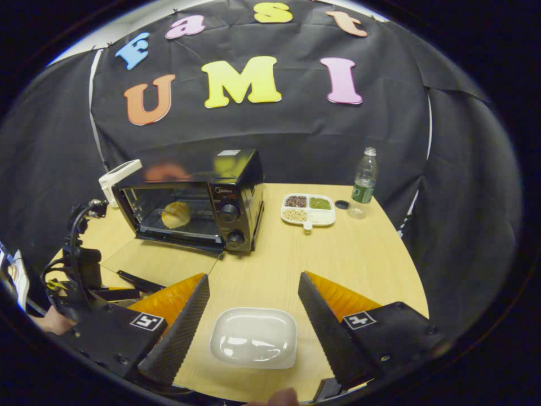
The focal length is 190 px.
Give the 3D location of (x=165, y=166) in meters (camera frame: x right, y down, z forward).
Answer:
(-0.261, -0.106, 0.390)

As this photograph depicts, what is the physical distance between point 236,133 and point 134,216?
1.916ft

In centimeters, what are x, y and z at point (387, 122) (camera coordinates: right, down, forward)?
(55.7, -42.0, 62.9)

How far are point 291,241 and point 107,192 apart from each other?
690 millimetres

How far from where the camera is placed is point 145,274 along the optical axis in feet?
1.003

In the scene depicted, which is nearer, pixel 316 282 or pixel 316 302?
pixel 316 302

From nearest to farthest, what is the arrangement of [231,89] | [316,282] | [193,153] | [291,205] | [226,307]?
[316,282] → [226,307] → [291,205] → [231,89] → [193,153]

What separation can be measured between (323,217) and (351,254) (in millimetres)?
135

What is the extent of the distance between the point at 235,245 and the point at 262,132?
1.958 ft

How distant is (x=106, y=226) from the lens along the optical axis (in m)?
0.462

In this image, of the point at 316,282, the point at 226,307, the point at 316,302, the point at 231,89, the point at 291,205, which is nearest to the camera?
the point at 316,302

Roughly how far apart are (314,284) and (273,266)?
238mm

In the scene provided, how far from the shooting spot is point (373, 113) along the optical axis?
0.627 metres

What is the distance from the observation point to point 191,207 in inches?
18.56

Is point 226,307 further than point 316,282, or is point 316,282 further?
point 226,307

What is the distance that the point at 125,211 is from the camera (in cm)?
34.4

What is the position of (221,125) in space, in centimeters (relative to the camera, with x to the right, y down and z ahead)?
(-21.6, -40.4, 73.6)

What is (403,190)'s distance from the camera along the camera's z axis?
0.742 metres

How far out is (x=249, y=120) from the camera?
28.40 inches

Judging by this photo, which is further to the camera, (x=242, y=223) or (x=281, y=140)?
(x=281, y=140)

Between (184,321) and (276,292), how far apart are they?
0.249m

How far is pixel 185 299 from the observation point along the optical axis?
9.2cm

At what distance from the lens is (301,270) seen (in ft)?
1.084
